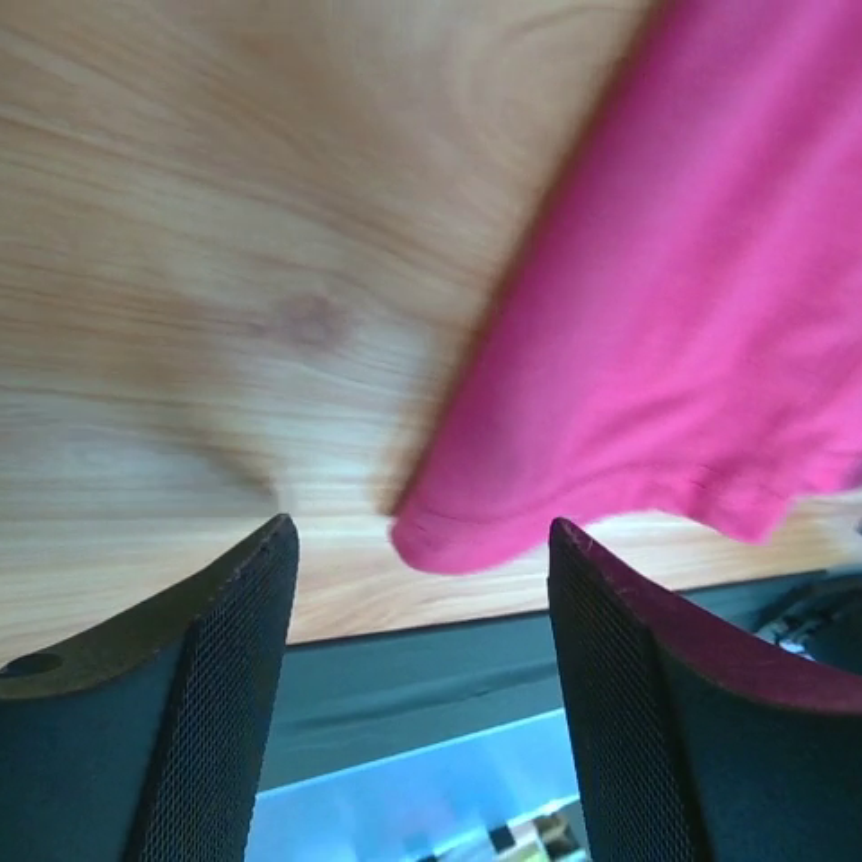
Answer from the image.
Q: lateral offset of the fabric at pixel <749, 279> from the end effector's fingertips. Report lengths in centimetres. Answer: 7.0 centimetres right
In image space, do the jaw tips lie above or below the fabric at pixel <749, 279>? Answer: below
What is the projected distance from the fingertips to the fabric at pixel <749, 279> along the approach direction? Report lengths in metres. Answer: 0.041 metres
